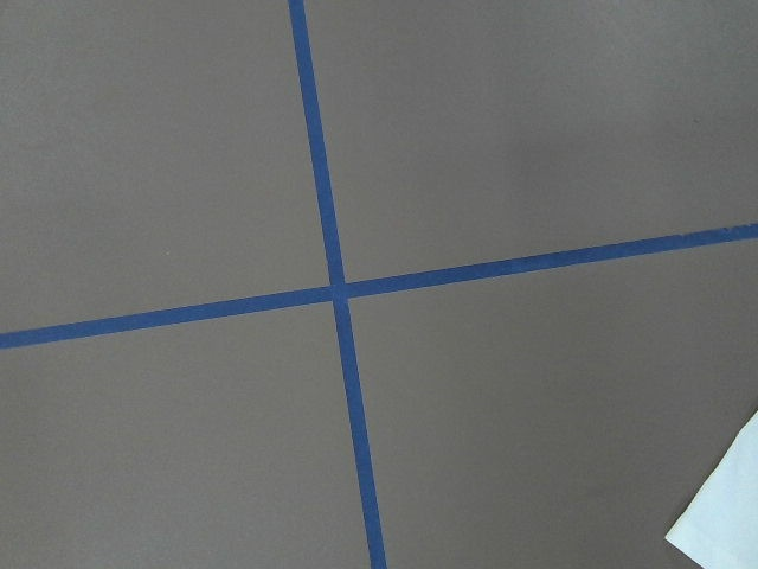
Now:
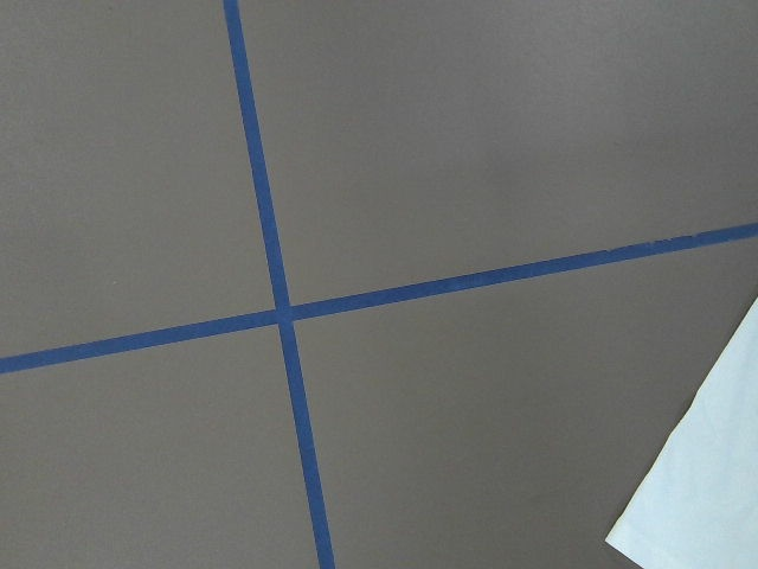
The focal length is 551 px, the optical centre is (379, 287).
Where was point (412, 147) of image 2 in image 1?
[477, 119]
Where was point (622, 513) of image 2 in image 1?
[684, 511]
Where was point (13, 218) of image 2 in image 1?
[67, 184]
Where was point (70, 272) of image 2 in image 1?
[123, 241]
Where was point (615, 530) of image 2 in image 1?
[676, 528]
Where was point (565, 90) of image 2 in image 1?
[643, 61]
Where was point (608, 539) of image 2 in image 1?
[668, 537]
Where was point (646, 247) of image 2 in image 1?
[723, 232]
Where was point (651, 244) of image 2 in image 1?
[730, 230]
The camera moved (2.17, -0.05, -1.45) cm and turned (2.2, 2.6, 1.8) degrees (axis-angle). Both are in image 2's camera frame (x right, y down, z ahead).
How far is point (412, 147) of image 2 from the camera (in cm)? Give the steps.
Match in image 1: (477, 119)
Lens distortion: small
Without the rotation = (477, 119) rotated by (-2.2, -2.6, -1.8) degrees = (446, 140)
Disparity in x = 446 - 412 = 34 px
Pixels from centre = 446 - 379 = 67 px
Depth = (focal length · move right - pixels from centre · move ahead) / disparity = (551 · 2.17 - 67 · (-1.45)) / 34 = (1195.67 - (-97.15)) / 34 = 1292.82 / 34 = 38.0 cm
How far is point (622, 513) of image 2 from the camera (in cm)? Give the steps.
Match in image 1: (684, 511)
Lens distortion: small
Without the rotation = (684, 511) rotated by (-2.2, -2.6, -1.8) degrees = (664, 521)
Disparity in x = 664 - 622 = 42 px
Pixels from centre = 664 - 379 = 285 px
Depth = (focal length · move right - pixels from centre · move ahead) / disparity = (551 · 2.17 - 285 · (-1.45)) / 42 = (1195.67 - (-413.25)) / 42 = 1608.92 / 42 = 38.3 cm
